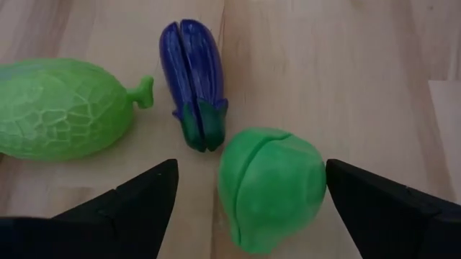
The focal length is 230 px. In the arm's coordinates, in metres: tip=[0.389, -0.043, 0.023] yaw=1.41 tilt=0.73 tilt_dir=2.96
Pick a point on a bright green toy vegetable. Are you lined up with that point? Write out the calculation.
Bright green toy vegetable: pixel (270, 187)
Going straight down, the gripper lands at: (253, 172)
Gap right in the image ≈ 0.005 m
Gap up in the image ≈ -0.010 m
Image right, in the arm's axes = (cos(yaw), sin(yaw)) = (cos(1.41), sin(1.41)) = (0.160, 0.987)
Image up, in the arm's axes = (-sin(yaw), cos(yaw)) = (-0.987, 0.160)
Move = gap right × image right + gap up × image up = 0.005 × (0.160, 0.987) + (-0.010) × (-0.987, 0.160) = (0.011, 0.003) m
Goal = tip + move = (0.389, -0.043) + (0.011, 0.003) = (0.400, -0.040) m
Distance to move = √(0.011² + 0.003²) = 0.011 m
Lined up (within 0.02 m)? 0.011 < 0.02, so yes
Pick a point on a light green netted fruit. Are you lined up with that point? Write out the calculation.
Light green netted fruit: pixel (61, 108)
Going straight down, the gripper lands at: (253, 172)
Gap right in the image ≈ -0.086 m
Gap up in the image ≈ 0.024 m
Image right, in the arm's axes = (cos(yaw), sin(yaw)) = (cos(1.41), sin(1.41)) = (0.160, 0.987)
Image up, in the arm's axes = (-sin(yaw), cos(yaw)) = (-0.987, 0.160)
Move = gap right × image right + gap up × image up = -0.086 × (0.160, 0.987) + 0.024 × (-0.987, 0.160) = (-0.037, -0.081) m
Goal = tip + move = (0.389, -0.043) + (-0.037, -0.081) = (0.352, -0.124) m
Distance to move = √((-0.037)² + (-0.081)²) = 0.089 m
Lined up (within 0.02 m)? 0.089 ≥ 0.02, so no
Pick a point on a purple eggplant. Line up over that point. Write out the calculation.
Purple eggplant: pixel (193, 79)
Going straight down, the gripper lands at: (253, 172)
Gap right in the image ≈ -0.030 m
Gap up in the image ≈ 0.047 m
Image right, in the arm's axes = (cos(yaw), sin(yaw)) = (cos(1.41), sin(1.41)) = (0.160, 0.987)
Image up, in the arm's axes = (-sin(yaw), cos(yaw)) = (-0.987, 0.160)
Move = gap right × image right + gap up × image up = -0.030 × (0.160, 0.987) + 0.047 × (-0.987, 0.160) = (-0.051, -0.022) m
Goal = tip + move = (0.389, -0.043) + (-0.051, -0.022) = (0.338, -0.065) m
Distance to move = √((-0.051)² + (-0.022)²) = 0.056 m
Lined up before the move (within 0.02 m)? 0.056 ≥ 0.02, so no
